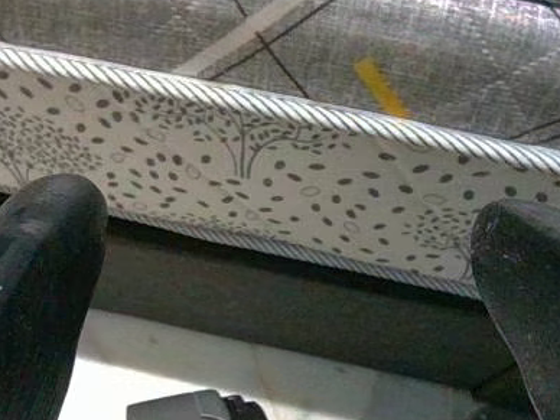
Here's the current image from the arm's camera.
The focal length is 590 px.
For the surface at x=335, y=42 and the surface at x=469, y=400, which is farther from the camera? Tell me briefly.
The more distant is the surface at x=469, y=400.
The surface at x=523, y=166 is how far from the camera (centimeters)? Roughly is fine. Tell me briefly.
25 centimetres.
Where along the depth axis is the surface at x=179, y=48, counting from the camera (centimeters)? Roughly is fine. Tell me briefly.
26 centimetres from the camera.
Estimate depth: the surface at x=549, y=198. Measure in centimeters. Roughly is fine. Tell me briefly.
Somewhere near 26 centimetres.
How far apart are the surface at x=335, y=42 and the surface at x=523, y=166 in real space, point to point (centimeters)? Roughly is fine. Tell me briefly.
Roughly 10 centimetres.
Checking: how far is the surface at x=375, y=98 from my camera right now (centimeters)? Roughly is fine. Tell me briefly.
The depth is 26 centimetres.
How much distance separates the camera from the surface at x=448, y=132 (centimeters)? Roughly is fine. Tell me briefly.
About 26 centimetres from the camera.
